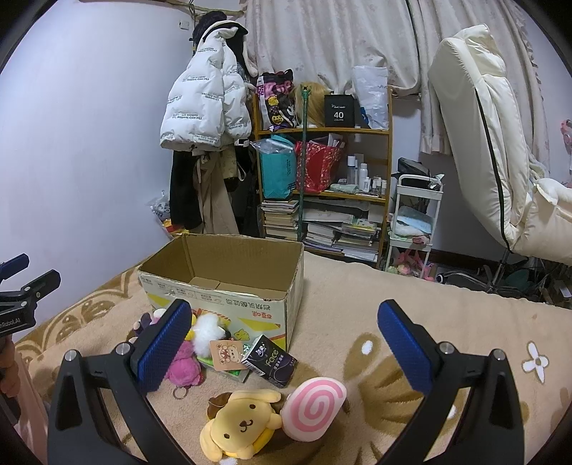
| pixel <447, 203>/pixel <376, 290> farther from lens | Pixel <447, 203> |
| pixel <248, 337>–the box seen at <228, 282> distance | 173 mm |
| farther from camera (pixel <367, 200> vs pixel <243, 196>) | Pixel <243, 196> |
